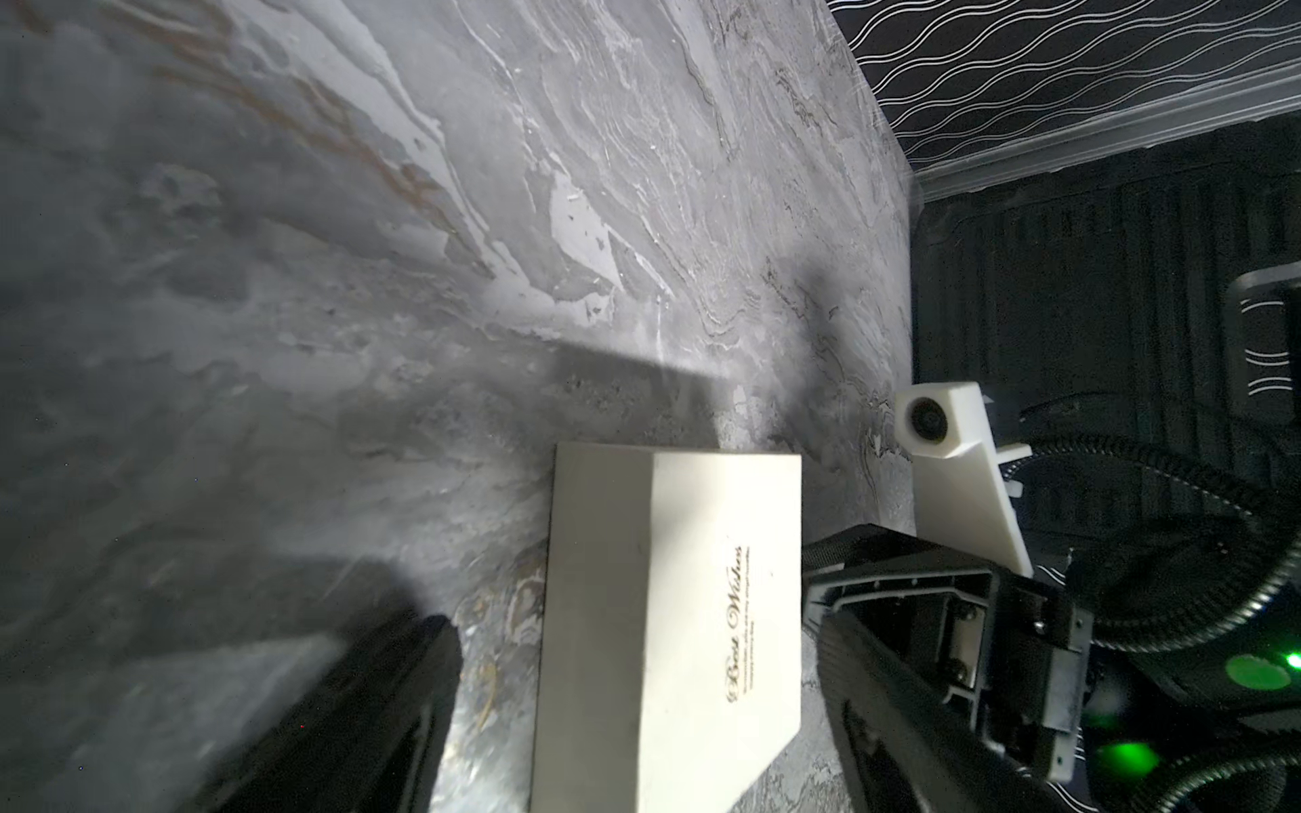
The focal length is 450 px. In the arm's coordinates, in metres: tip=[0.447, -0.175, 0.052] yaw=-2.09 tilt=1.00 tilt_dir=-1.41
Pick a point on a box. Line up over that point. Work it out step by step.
Box: pixel (669, 618)
Where the gripper would land: (528, 599)
Offset right in the picture ~ 0.016 m
Offset up in the picture ~ -0.001 m
Picture right, in the arm's axes = (cos(yaw), sin(yaw)) = (cos(-2.09), sin(-2.09)) = (-0.496, -0.868)
Picture up, in the arm's axes = (-sin(yaw), cos(yaw)) = (0.868, -0.496)
Move = offset right * picture right + offset up * picture up = 0.016 * (-0.496, -0.868) + (-0.001) * (0.868, -0.496) = (-0.009, -0.013) m
Goal = tip + move = (0.447, -0.175) + (-0.009, -0.013) = (0.438, -0.188) m
Distance to move = sqrt((-0.009)**2 + (-0.013)**2) = 0.016 m
Lined up already (within 0.02 m)? 0.016 < 0.02, so yes
